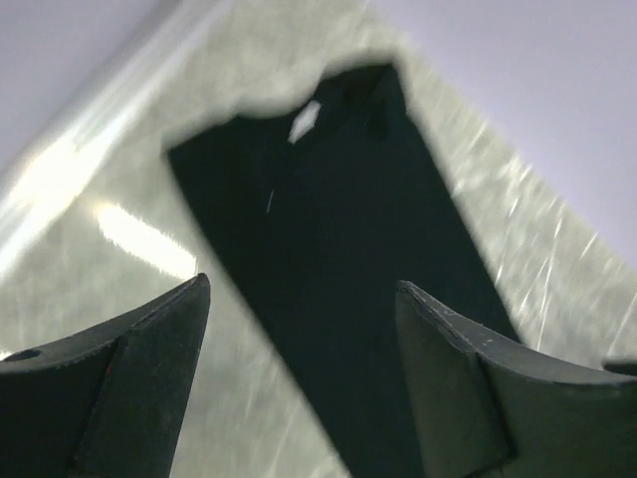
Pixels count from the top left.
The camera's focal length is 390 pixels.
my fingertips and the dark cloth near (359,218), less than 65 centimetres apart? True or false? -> true
